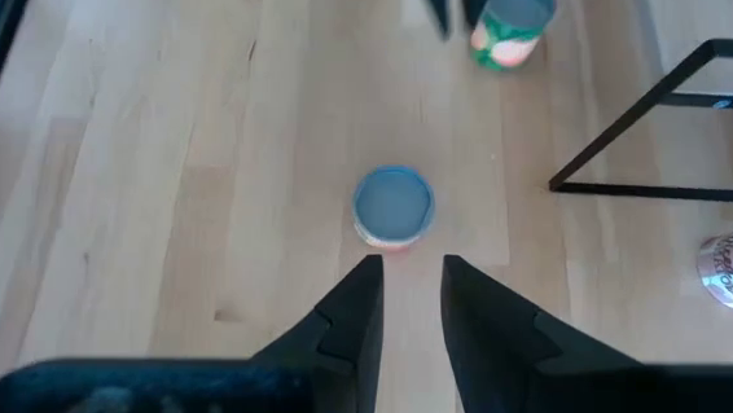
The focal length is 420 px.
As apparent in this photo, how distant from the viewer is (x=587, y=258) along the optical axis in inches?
13.72

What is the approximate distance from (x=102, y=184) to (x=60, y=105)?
96mm

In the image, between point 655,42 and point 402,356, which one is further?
point 402,356

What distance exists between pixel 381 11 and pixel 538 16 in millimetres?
153

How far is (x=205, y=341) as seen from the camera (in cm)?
31.7

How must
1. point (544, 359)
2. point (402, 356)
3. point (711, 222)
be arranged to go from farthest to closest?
point (711, 222), point (402, 356), point (544, 359)

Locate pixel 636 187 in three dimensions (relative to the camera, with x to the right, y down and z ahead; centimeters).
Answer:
(24.2, -1.7, 37.1)

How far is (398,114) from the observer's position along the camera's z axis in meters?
0.387

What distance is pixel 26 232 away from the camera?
0.339m

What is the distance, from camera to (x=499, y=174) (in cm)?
37.1

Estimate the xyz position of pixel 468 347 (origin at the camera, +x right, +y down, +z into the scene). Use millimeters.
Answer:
(20, 29, 84)

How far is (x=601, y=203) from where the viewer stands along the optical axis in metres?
0.365

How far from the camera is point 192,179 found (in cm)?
35.9

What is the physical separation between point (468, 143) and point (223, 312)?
25.5 cm

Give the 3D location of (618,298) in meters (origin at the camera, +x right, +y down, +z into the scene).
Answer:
(0.206, 0.075, 0.338)

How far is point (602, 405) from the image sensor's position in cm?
4.5

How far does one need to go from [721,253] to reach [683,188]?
0.224 ft

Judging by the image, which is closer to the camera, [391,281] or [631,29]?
[391,281]

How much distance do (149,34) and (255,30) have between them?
105 millimetres

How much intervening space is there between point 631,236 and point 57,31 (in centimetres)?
57.3

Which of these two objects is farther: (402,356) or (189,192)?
(189,192)

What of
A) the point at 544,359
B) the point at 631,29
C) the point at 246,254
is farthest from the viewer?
the point at 631,29

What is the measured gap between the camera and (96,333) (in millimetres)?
315
